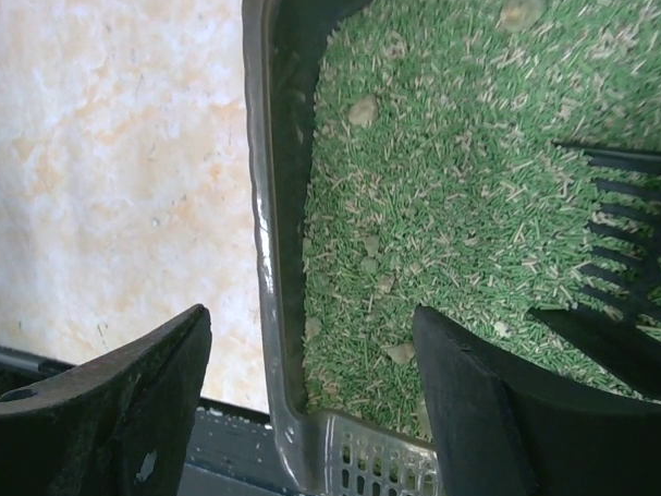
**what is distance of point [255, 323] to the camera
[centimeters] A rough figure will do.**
It's 36 centimeters away.

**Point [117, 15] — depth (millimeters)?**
369 millimeters from the camera.

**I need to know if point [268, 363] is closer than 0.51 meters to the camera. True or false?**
true

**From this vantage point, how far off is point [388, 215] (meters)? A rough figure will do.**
0.27 meters, roughly.

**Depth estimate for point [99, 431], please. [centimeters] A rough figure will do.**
It's 7 centimeters away.

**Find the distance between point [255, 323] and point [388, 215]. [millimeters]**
Just about 156 millimeters.

